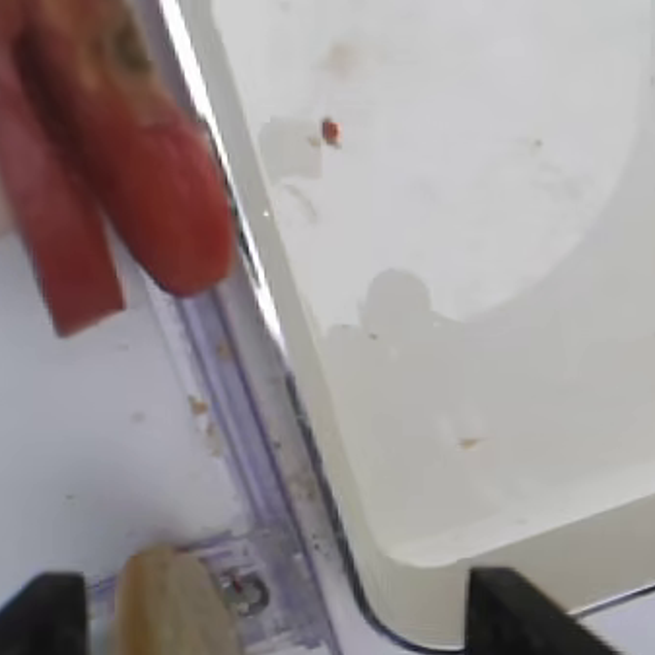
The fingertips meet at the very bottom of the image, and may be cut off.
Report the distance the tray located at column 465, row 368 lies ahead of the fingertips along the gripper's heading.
12.3 centimetres
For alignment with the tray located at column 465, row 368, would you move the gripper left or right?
Right
